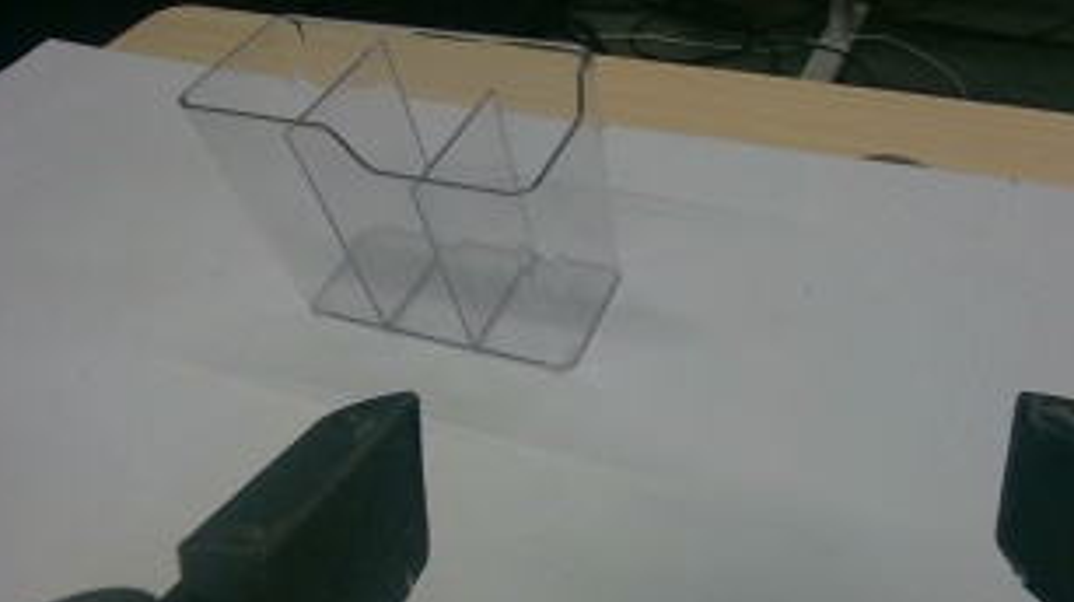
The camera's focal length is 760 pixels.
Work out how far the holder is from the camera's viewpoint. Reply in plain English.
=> The camera sees the holder at a depth of 292 mm.
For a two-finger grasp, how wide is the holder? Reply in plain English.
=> In reality, the holder is 137 mm wide.
